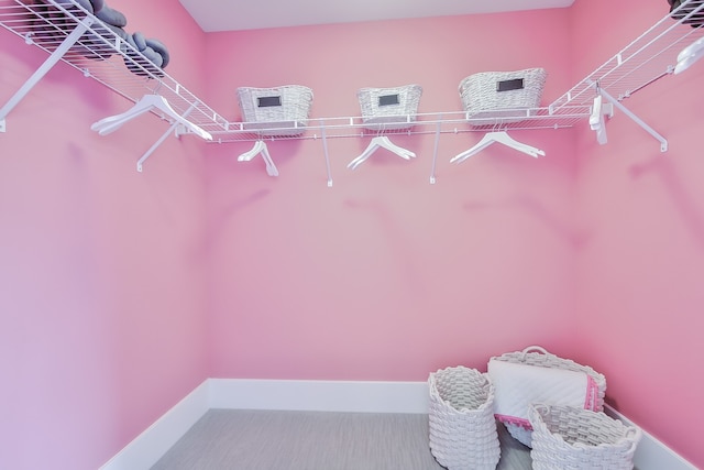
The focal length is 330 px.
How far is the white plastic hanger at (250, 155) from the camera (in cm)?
168.2
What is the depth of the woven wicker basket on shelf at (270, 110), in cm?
175.1
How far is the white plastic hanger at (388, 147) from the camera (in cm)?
163.2
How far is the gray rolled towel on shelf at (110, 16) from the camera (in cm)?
105.3
